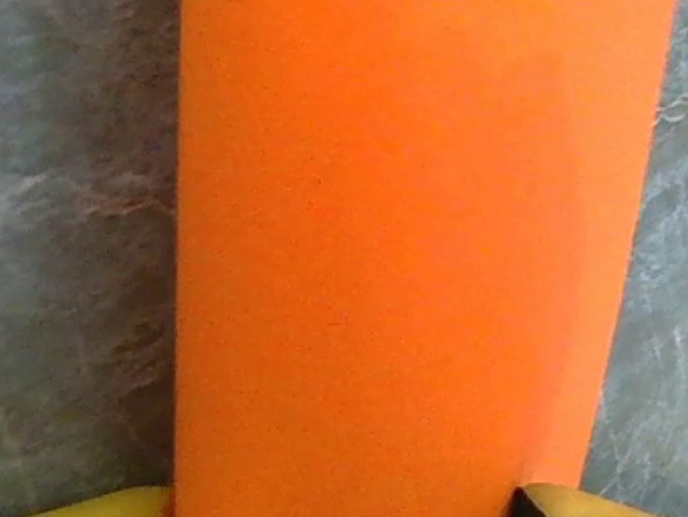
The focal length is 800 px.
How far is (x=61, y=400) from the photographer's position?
8.4 cm

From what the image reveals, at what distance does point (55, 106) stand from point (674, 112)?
11.5cm

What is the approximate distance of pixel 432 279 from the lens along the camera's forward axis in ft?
0.249

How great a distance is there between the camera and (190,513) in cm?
8.0

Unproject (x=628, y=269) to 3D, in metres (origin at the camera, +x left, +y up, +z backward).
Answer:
(-0.052, -0.002, -0.148)

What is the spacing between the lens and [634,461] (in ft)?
0.542

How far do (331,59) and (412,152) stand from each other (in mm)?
11

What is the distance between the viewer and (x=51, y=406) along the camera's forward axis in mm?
83

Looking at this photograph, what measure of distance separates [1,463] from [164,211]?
0.102 feet

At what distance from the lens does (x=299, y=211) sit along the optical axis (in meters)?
0.069

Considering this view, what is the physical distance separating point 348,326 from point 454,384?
1.5 cm

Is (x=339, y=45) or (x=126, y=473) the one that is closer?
(x=339, y=45)

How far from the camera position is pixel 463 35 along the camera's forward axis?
7.1cm

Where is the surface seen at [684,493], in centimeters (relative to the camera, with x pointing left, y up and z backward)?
(-7.8, -5.3, -18.3)

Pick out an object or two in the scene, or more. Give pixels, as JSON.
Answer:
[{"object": "orange band", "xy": [394, 152]}]

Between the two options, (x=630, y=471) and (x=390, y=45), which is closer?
(x=390, y=45)

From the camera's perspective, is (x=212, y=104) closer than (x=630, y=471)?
Yes

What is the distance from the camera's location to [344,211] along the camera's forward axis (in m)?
0.070
